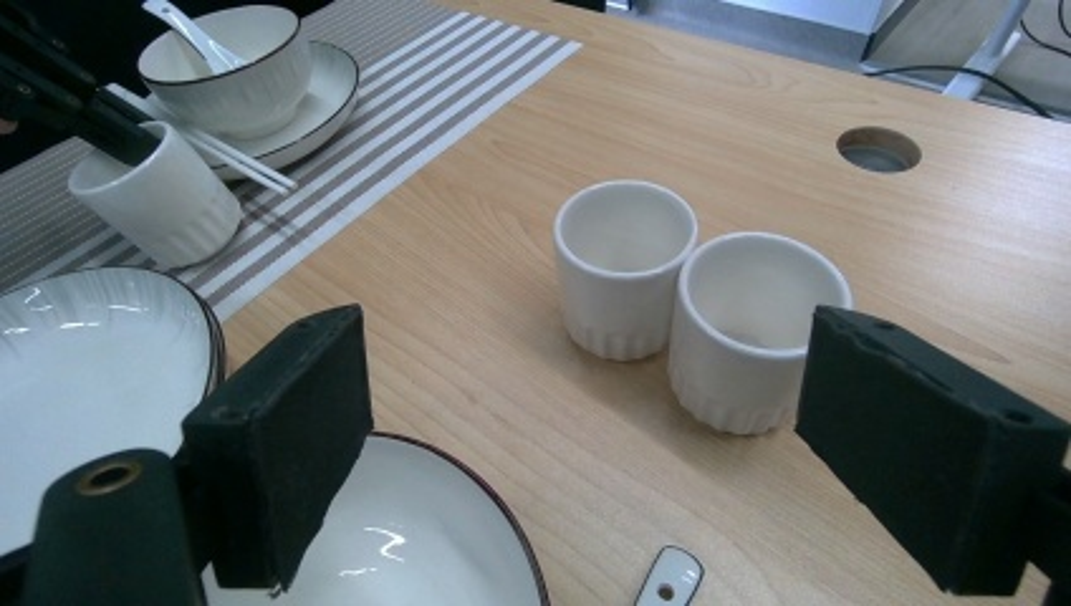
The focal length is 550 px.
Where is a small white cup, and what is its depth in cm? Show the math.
Position in the image: (165, 200)
Opposite edges: (122, 233), (197, 158)
Apparent span = sqrt((197 - 122)**2 + (233 - 158)**2) = 106 px
Real span ~ 6.0 cm
Distance = focal length * real span / apparent span = 550 * 6.0 / 106 = 31.1 cm
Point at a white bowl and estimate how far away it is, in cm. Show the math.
Position in the image: (238, 102)
Opposite edges: (155, 94), (310, 56)
Apparent span = sqrt((310 - 155)**2 + (94 - 56)**2) = 160 px
Real span ~ 10.3 cm
Distance = focal length * real span / apparent span = 550 * 10.3 / 160 = 35.4 cm
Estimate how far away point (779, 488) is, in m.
0.229
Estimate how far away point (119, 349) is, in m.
0.290
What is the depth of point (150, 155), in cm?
32.6
